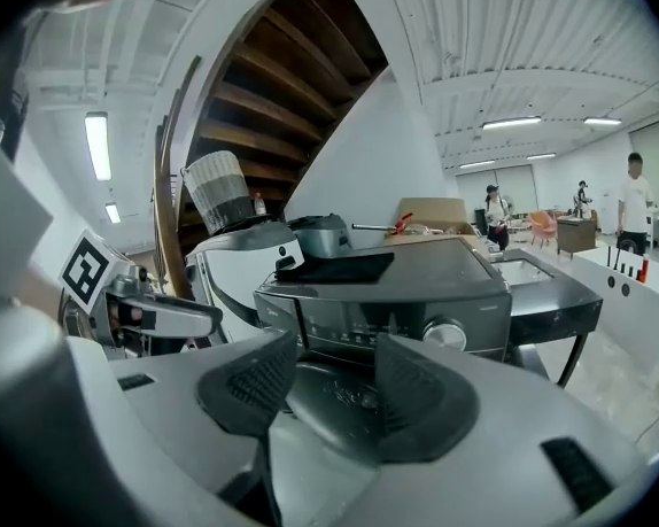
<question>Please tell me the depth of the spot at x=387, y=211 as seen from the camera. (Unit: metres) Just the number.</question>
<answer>1.59</answer>
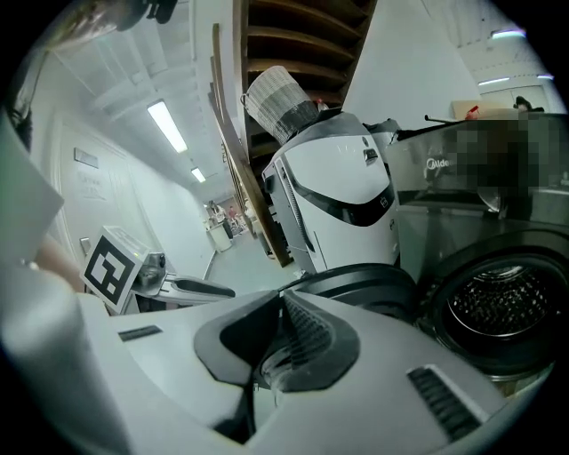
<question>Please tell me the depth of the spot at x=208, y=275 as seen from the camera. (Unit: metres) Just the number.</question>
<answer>2.47</answer>
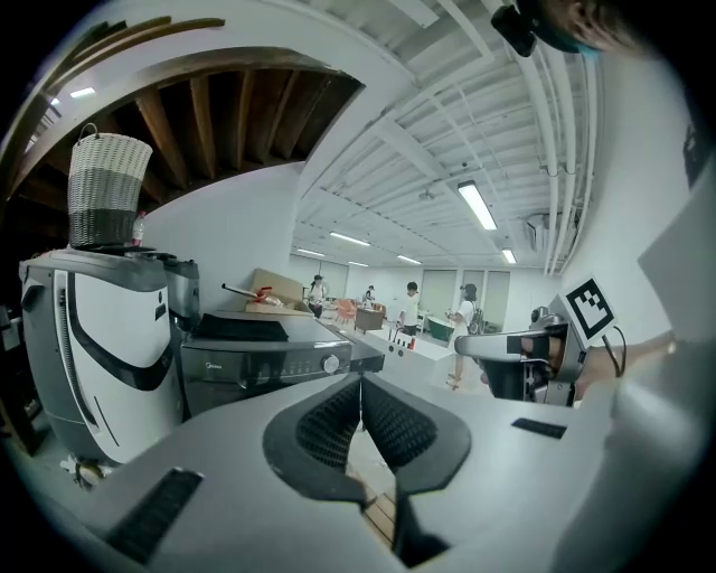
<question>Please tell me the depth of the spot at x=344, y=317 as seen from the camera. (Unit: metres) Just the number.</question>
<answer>5.56</answer>
